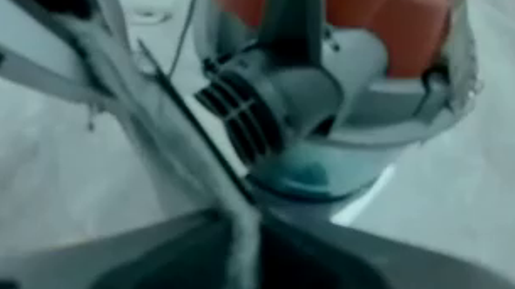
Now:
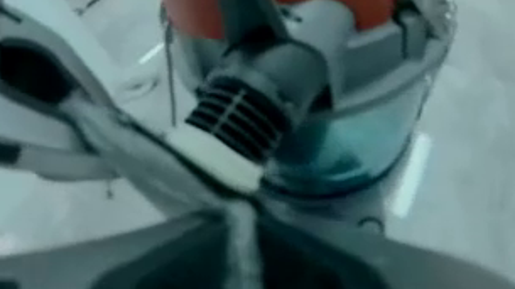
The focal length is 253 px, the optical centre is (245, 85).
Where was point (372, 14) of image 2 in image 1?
[405, 65]
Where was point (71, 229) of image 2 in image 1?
[38, 127]
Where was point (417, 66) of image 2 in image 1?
[422, 129]
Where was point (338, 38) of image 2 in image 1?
[364, 77]
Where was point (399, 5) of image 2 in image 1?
[433, 66]
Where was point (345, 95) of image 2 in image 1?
[344, 128]
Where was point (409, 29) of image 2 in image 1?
[432, 94]
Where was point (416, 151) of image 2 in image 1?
[377, 182]
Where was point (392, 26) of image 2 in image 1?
[418, 84]
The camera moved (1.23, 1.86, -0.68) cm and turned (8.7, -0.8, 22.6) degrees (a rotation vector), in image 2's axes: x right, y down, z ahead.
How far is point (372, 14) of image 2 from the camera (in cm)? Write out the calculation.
Same point in image 1: (405, 65)
Lens distortion: too large to triangulate
Estimated depth ≈ 16.2 cm
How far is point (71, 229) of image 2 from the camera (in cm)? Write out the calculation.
Same point in image 1: (38, 127)
Lens distortion: too large to triangulate
Estimated depth ≈ 54.1 cm
